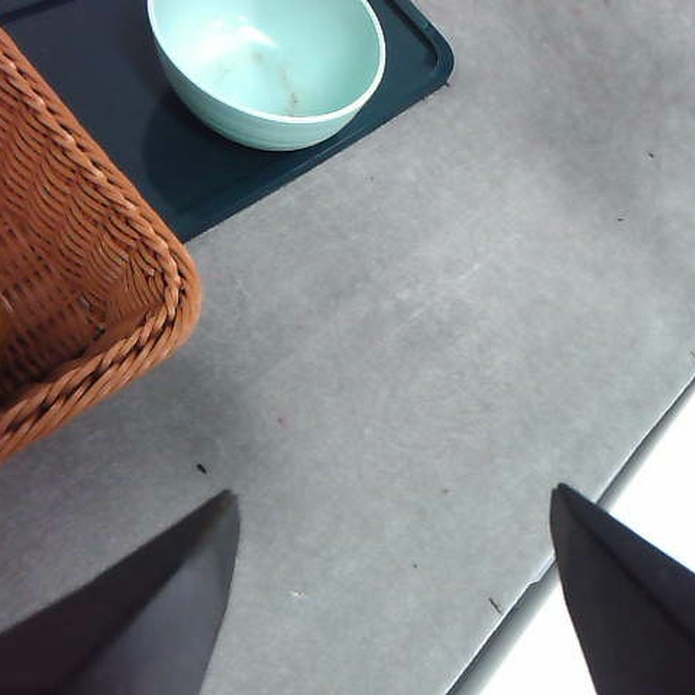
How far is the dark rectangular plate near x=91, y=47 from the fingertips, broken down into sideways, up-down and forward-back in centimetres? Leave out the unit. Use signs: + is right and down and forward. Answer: -16.7, -9.9, 29.0
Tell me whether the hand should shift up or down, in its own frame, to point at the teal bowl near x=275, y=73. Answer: up
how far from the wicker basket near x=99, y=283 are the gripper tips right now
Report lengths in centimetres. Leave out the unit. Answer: 22.5
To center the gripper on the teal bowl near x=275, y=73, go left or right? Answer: left
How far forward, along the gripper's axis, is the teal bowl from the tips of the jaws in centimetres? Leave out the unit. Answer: 32.1
